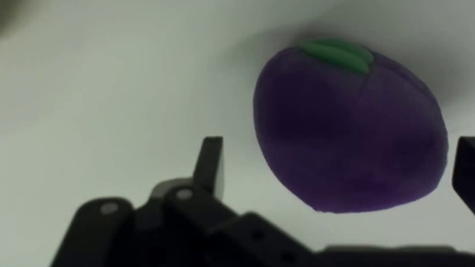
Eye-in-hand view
What's the minimum gripper opening that fits around the toy? Tell me briefly.
Answer:
Measured across, the toy comes to 7.3 centimeters.
